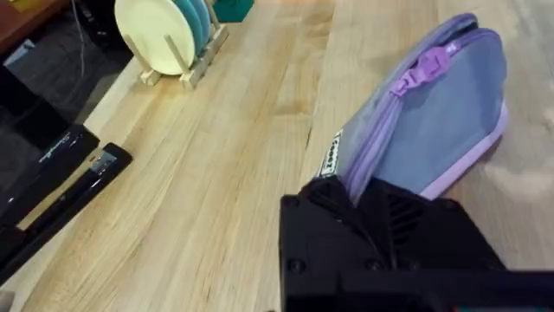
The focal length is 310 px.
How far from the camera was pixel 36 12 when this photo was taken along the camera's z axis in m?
1.10

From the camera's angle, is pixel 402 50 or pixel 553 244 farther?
pixel 402 50

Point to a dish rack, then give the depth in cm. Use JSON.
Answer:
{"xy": [189, 77], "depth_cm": 41.7}

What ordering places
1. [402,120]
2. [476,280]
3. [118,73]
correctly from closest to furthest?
[476,280] → [402,120] → [118,73]

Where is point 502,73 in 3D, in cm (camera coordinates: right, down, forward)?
(18.0, -6.8, 24.9)

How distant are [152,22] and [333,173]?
1.069 feet

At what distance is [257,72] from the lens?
41.7cm

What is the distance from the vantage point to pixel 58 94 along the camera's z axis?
2.09 meters

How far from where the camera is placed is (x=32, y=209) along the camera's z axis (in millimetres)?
311

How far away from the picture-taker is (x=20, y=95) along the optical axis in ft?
3.56

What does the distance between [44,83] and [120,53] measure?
57.6cm

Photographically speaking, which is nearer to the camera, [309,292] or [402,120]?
[309,292]

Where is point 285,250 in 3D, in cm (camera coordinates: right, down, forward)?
(0.4, 3.7, 12.8)

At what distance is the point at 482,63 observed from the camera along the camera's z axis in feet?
0.77

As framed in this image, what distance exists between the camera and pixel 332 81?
375 mm

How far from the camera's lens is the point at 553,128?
0.28 meters

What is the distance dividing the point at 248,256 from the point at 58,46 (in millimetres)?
3048

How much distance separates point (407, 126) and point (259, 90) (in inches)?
8.78
